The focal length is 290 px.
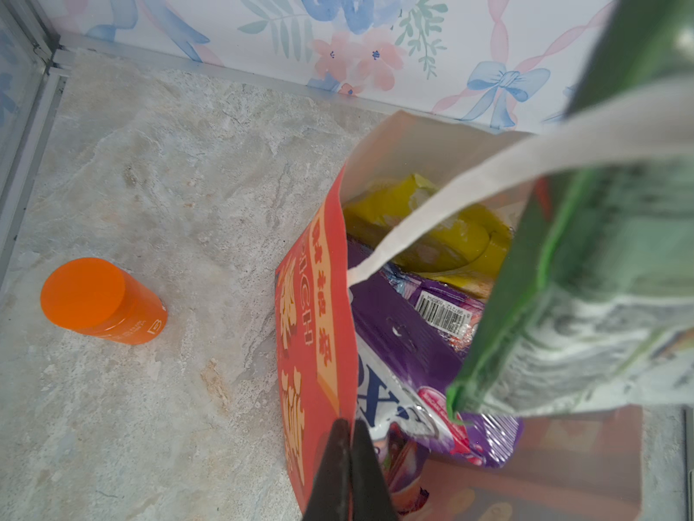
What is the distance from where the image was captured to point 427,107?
21.61 inches

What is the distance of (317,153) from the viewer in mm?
439

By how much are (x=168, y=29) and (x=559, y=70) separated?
615 mm

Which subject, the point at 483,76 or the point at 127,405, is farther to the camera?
the point at 483,76

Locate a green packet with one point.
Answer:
[619, 293]

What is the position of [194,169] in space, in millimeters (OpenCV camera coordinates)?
(-196, -109, 382)

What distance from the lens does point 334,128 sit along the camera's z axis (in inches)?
18.21

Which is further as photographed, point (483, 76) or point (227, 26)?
point (483, 76)

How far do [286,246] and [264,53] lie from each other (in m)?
0.29

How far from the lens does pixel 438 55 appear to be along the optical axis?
0.46 meters

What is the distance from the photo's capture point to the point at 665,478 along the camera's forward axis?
0.43 metres

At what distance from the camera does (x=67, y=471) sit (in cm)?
26.3

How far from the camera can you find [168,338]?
31.5 cm

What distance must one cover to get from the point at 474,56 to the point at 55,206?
59.7 cm

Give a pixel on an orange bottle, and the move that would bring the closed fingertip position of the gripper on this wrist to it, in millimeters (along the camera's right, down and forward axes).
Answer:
[101,302], offset (-182, -24, 125)

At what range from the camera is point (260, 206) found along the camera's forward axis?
0.39 meters

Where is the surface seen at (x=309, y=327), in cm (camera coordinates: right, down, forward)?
(-1.6, 2.6, 12.2)

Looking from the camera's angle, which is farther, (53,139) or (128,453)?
(53,139)

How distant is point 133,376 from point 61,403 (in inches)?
2.28
